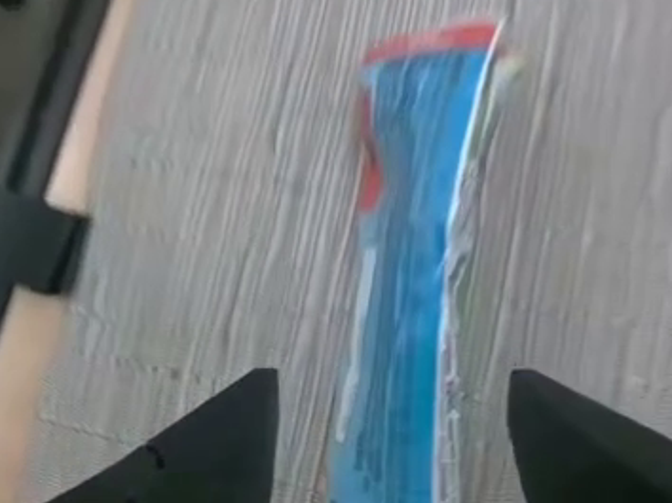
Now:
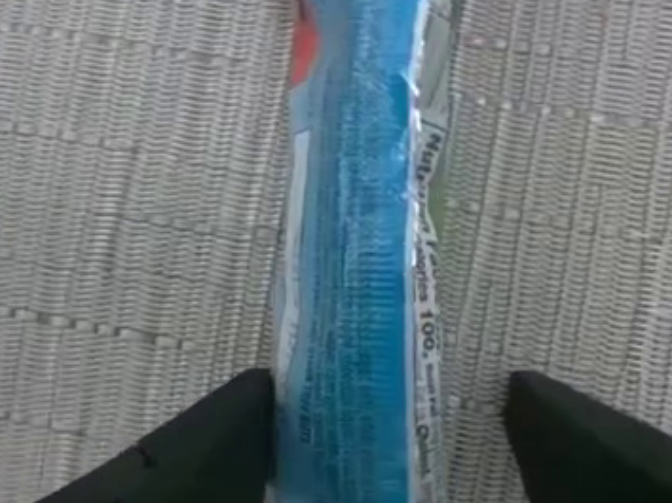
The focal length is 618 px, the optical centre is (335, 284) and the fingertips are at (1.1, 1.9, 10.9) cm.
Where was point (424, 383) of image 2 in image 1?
[447, 433]
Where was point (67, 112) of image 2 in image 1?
[198, 224]
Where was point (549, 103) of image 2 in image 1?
[551, 227]
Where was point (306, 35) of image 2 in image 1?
[374, 178]
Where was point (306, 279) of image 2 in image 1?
[367, 355]
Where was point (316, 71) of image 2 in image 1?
[381, 207]
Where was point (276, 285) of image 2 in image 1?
[345, 357]
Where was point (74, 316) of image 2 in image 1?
[199, 374]
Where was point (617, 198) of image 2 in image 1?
[604, 297]
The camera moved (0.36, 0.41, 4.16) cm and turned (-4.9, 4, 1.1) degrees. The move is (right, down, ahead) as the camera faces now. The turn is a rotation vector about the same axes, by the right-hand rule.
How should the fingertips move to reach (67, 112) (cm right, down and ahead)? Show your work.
In image 1: (198, 224)
Lens distortion: small
With the camera's turn undone = (198, 224) rotated by (4.9, -4, -1.1) degrees = (148, 172)
Parallax in x = 148 − 67 = 81 px
Pixels from centre = 148 − 335 = -187 px
Depth = (focal length × move right − pixels from centre × move ahead) / parallax = (618 × 0.36 − (-187) × 4.16) / 81 = (222.48 − (-777.92)) / 81 = 1000.4 / 81 = 12.4 cm
Right of the camera = (x − centre x) × depth / focal length = (67 − 335) × 12.4 / 618 = -5.4 cm
Down from the camera = (y − centre y) × depth / focal length = (112 − 284) × 12.4 / 618 = -3.5 cm
Offset = (right, down, depth) − fingertips = (-5.4, -3.5, 12.4) − (1.1, 1.9, 10.9) = (-6.5, -5.4, 1.5) cm
Would the fingertips close on that exact spot? no
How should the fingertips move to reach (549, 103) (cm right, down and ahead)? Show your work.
In image 1: (551, 227)
Lens distortion: small
With the camera's turn undone = (551, 227) rotated by (4.9, -4, -1.1) degrees = (504, 171)
Parallax in y = 171 − 103 = 68 px
Pixels from centre = 171 − 284 = -113 px
Depth = (focal length × move down − pixels from centre × move ahead) / parallax = (618 × 0.41 − (-113) × 4.16) / 68 = (253.38 − (-470.08)) / 68 = 723.46 / 68 = 10.6 cm
Right of the camera = (x − centre x) × depth / focal length = (549 − 335) × 10.6 / 618 = 3.7 cm
Down from the camera = (y − centre y) × depth / focal length = (103 − 284) × 10.6 / 618 = -3.1 cm
Offset = (right, down, depth) − fingertips = (3.7, -3.1, 10.6) − (1.1, 1.9, 10.9) = (2.6, -5.0, -0.3) cm
Would the fingertips close on that exact spot? no
